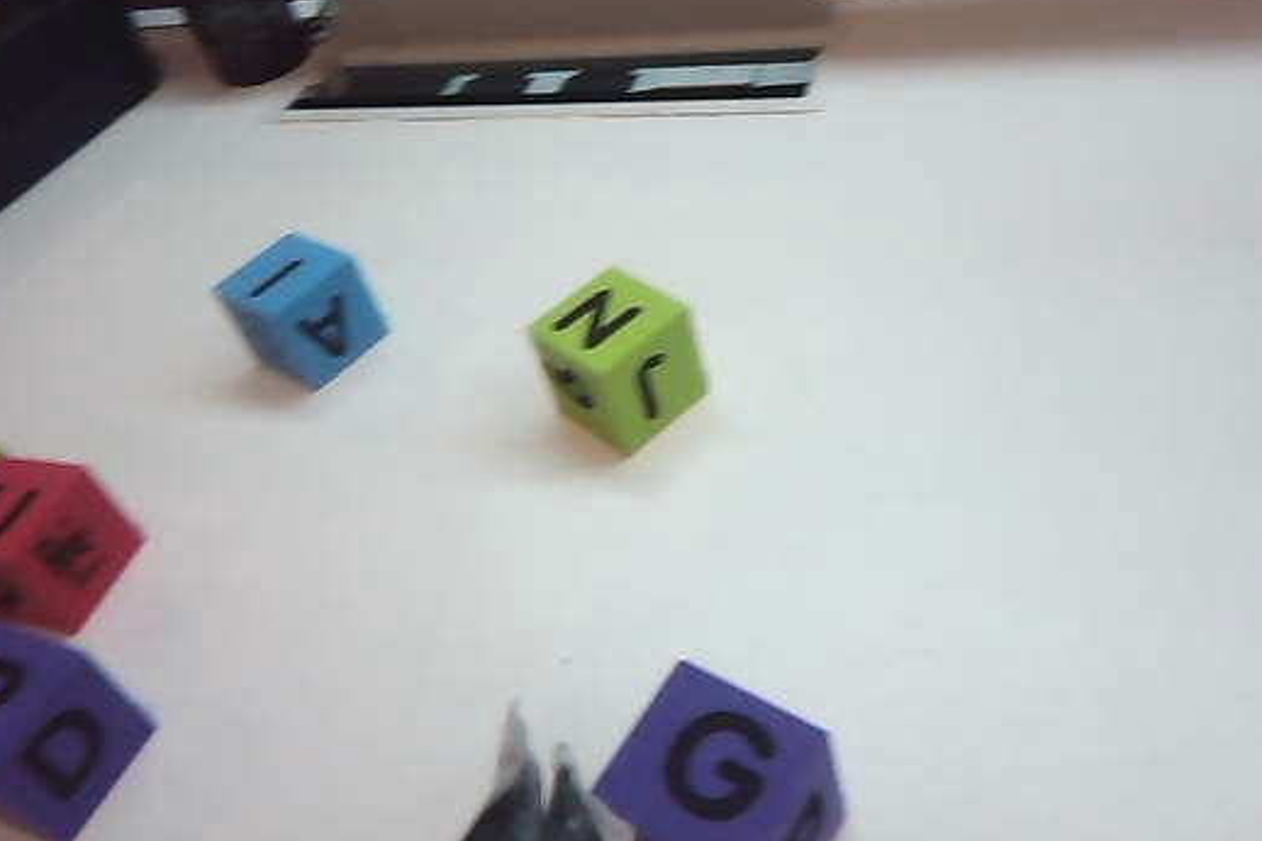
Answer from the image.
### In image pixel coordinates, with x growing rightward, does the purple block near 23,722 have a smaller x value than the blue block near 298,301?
yes

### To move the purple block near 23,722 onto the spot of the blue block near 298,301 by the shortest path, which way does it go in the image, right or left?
right

